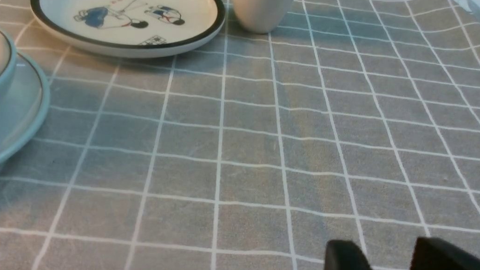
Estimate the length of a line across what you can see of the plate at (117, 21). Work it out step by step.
Actual span: about 17.3 cm
Opposite edges: (38, 21), (223, 21)
Span in pixels = 223 - 38 = 185 px
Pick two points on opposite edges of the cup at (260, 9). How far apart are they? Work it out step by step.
Actual span: about 5.8 cm
Opposite edges: (233, 9), (288, 9)
Span in pixels = 288 - 233 = 55 px
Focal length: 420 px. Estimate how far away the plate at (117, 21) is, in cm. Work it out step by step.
Distance from the camera = focal length * actual span / span in pixels = 420 * 17.3 / 185 = 39.3 cm
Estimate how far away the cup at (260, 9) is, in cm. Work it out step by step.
Distance from the camera = focal length * actual span / span in pixels = 420 * 5.8 / 55 = 44.3 cm
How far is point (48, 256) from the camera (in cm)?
23.9
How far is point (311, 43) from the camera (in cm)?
46.8
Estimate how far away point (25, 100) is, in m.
0.30
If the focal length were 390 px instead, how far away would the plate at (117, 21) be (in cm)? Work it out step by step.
Distance from the camera = focal length * actual span / span in pixels = 390 * 17.3 / 185 = 36.5 cm
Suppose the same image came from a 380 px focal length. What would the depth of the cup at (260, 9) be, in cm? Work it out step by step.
Distance from the camera = focal length * actual span / span in pixels = 380 * 5.8 / 55 = 40.1 cm
